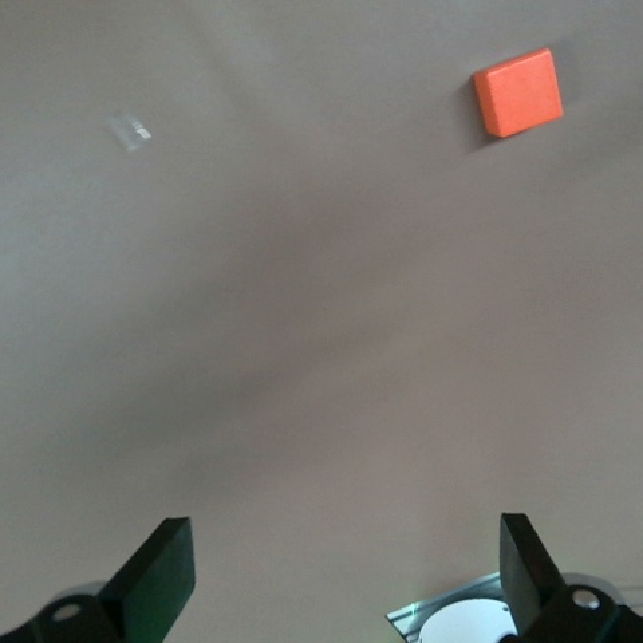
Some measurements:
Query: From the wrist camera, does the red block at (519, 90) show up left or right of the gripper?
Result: right
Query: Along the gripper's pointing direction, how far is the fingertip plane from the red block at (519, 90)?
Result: approx. 238 mm
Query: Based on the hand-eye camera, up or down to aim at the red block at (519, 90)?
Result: up
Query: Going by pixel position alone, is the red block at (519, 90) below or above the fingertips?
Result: above
